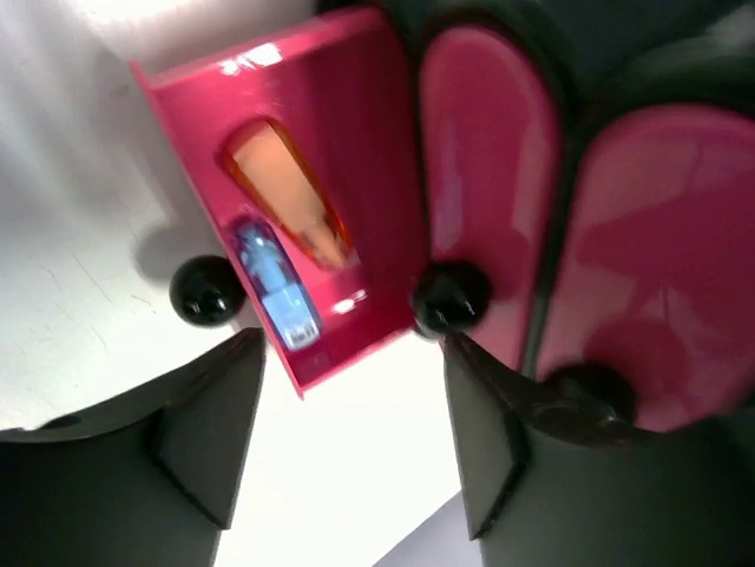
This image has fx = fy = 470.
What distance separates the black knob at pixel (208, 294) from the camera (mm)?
180 mm.
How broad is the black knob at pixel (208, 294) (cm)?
2.7 cm.
